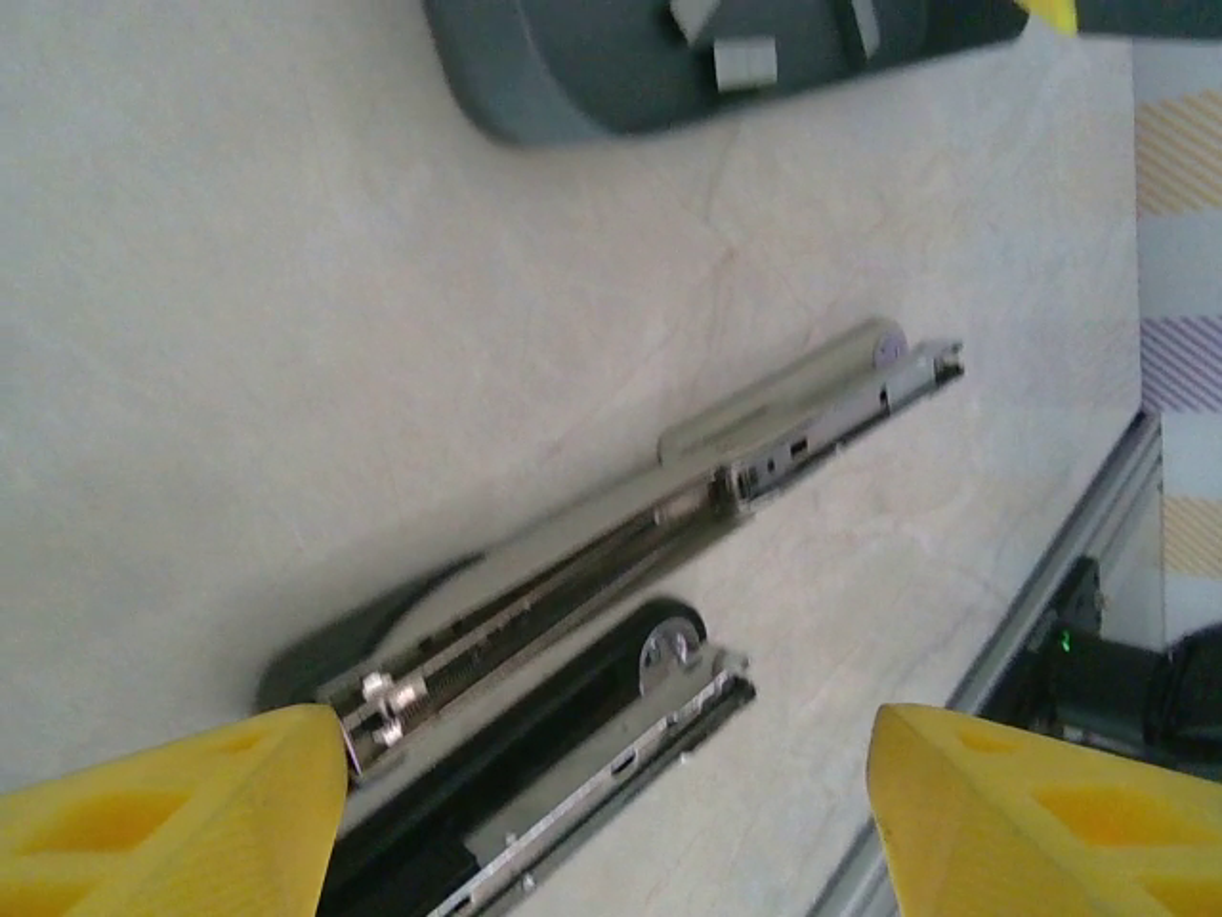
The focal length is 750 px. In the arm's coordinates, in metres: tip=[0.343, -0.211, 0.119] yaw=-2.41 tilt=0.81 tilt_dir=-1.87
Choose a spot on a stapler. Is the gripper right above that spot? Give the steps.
Stapler: at (524, 726)
Spot straight below the gripper: (302, 598)
Error right in the image ~ 0.056 m
Error up in the image ~ -0.044 m
Image right, in the arm's axes = (cos(yaw), sin(yaw)) = (cos(-2.41), sin(-2.41)) = (-0.744, -0.668)
Image up, in the arm's axes = (-sin(yaw), cos(yaw)) = (0.668, -0.744)
Move = error right * image right + error up * image up = 0.056 * (-0.744, -0.668) + (-0.044) * (0.668, -0.744) = (-0.071, -0.005) m
Target = tip + move = (0.343, -0.211) + (-0.071, -0.005) = (0.272, -0.216) m
Length of the move = sqrt((-0.071)**2 + (-0.005)**2) = 0.071 m
Lined up (within 0.02 m)? 0.071 >= 0.02, so no
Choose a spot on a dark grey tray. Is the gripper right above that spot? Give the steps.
Dark grey tray: at (541, 85)
Spot straight below the gripper: (302, 598)
Error right in the image ~ 0.036 m
Error up in the image ~ 0.107 m
Image right, in the arm's axes = (cos(yaw), sin(yaw)) = (cos(-2.41), sin(-2.41)) = (-0.744, -0.668)
Image up, in the arm's axes = (-sin(yaw), cos(yaw)) = (0.668, -0.744)
Move = error right * image right + error up * image up = 0.036 * (-0.744, -0.668) + 0.107 * (0.668, -0.744) = (0.045, -0.104) m
Target = tip + move = (0.343, -0.211) + (0.045, -0.104) = (0.388, -0.315) m
Length of the move = sqrt(0.045**2 + (-0.104)**2) = 0.113 m
Lined up (within 0.02 m)? 0.113 >= 0.02, so no
